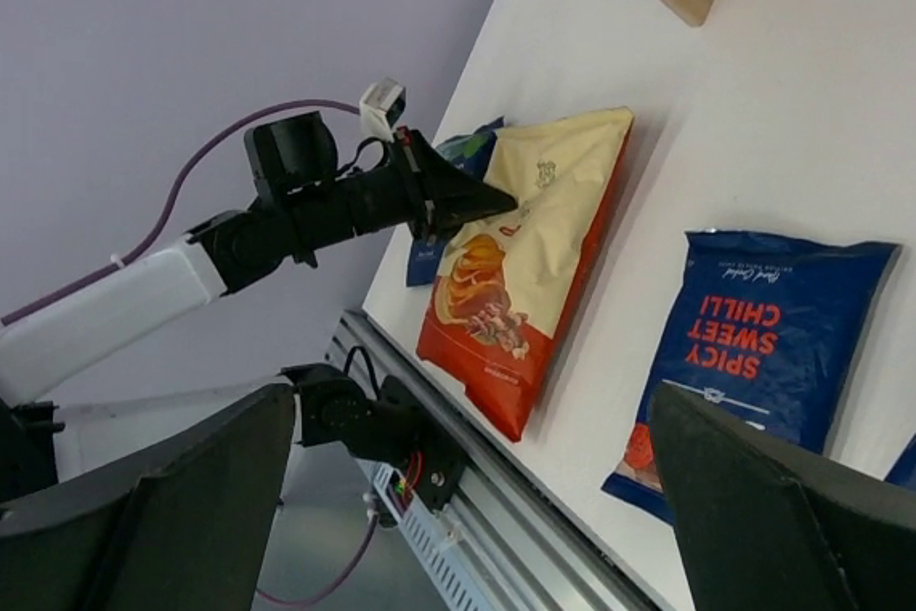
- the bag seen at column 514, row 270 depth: 55.1 cm
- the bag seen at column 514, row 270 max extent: 26.0 cm
